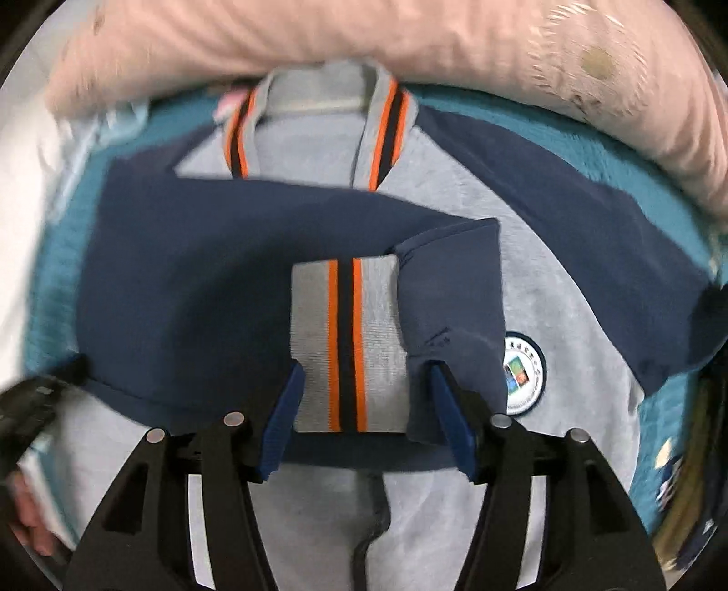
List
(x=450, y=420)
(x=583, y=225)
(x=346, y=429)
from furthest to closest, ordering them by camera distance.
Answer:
(x=583, y=225) > (x=346, y=429) > (x=450, y=420)

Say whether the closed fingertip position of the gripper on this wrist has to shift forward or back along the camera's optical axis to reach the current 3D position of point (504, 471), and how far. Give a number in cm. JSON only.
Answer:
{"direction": "back", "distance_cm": 7.6}

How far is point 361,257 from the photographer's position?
15.0 cm

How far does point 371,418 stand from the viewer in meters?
0.118

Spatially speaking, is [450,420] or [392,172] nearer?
[450,420]

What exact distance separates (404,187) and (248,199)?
0.338ft

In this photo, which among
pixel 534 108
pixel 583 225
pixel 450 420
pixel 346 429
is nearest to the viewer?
pixel 450 420

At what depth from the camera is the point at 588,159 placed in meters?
0.218

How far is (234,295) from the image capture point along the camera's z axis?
144 millimetres

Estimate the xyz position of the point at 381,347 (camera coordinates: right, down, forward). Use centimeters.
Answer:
(0.6, 2.2, 12.6)

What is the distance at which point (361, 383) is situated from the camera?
0.122m

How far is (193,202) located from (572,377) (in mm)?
288

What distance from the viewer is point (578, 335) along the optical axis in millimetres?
153

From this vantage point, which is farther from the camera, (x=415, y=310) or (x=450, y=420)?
(x=415, y=310)

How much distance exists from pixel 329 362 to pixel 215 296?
0.077 metres

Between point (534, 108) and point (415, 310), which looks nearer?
point (415, 310)

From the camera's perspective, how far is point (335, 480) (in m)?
0.128

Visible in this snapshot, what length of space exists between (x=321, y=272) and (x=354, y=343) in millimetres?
40

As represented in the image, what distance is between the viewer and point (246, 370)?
13.3 centimetres

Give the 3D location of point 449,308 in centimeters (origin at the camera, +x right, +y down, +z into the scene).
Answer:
(3.8, 0.5, 12.7)

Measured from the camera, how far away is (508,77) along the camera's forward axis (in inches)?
7.46

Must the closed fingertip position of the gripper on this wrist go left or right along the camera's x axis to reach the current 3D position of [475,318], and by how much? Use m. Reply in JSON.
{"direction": "right", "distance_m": 0.050}

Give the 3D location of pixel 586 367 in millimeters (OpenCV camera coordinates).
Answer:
(153, 49, 149)

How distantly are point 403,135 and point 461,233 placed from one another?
0.329ft

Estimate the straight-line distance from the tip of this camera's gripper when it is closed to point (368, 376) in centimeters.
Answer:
0.7

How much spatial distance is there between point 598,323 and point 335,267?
184mm

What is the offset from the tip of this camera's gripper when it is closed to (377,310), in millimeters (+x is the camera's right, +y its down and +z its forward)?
(3, -30, 2)
